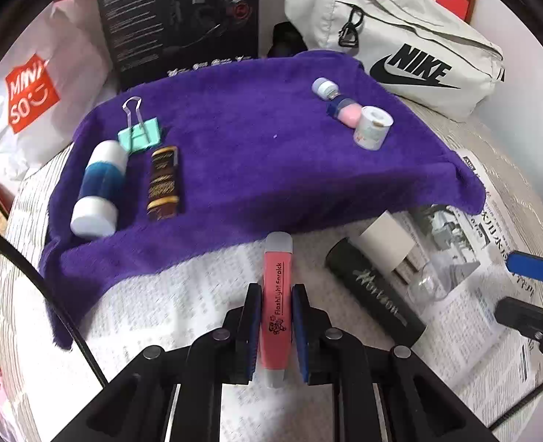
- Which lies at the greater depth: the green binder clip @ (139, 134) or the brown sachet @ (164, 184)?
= green binder clip
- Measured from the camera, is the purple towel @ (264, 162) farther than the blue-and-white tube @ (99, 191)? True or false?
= true
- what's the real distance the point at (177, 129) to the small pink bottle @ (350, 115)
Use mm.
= 167
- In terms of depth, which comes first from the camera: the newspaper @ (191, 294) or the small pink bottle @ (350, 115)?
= newspaper
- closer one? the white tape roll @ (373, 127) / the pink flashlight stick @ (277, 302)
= pink flashlight stick
